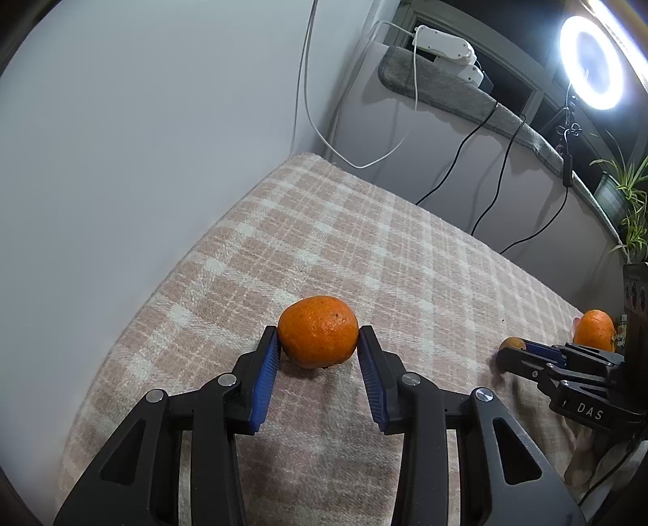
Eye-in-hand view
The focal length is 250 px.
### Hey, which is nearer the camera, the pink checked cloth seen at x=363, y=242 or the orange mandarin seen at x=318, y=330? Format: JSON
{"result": "orange mandarin"}

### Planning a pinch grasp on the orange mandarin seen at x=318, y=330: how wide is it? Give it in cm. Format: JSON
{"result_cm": 3.7}

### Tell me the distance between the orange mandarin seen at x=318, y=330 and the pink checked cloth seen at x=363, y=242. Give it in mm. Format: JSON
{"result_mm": 121}

